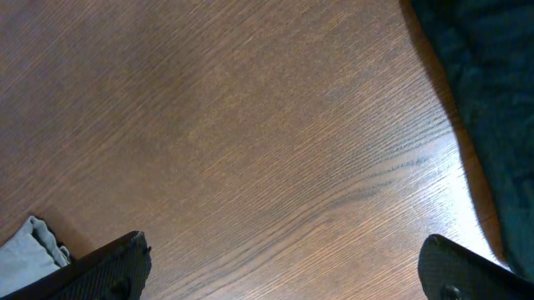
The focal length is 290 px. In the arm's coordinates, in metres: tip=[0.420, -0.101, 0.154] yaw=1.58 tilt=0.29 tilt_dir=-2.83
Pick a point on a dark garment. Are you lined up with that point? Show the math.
Dark garment: pixel (498, 24)
Going straight down, the gripper lands at: (301, 152)
Offset right in the image: about 0.137 m
Offset up in the image: about 0.100 m
Image right, in the arm's axes = (cos(yaw), sin(yaw)) = (cos(1.58), sin(1.58)) = (-0.009, 1.000)
Image up, in the arm's axes = (-sin(yaw), cos(yaw)) = (-1.000, -0.009)
Move = offset right * image right + offset up * image up = 0.137 * (-0.009, 1.000) + 0.100 * (-1.000, -0.009) = (-0.101, 0.136) m
Target = tip + move = (0.420, -0.101) + (-0.101, 0.136) = (0.319, 0.035) m
Length of the move = sqrt((-0.101)^2 + 0.136^2) = 0.169 m
Lined up (within 0.02 m)? 0.169 >= 0.02, so no
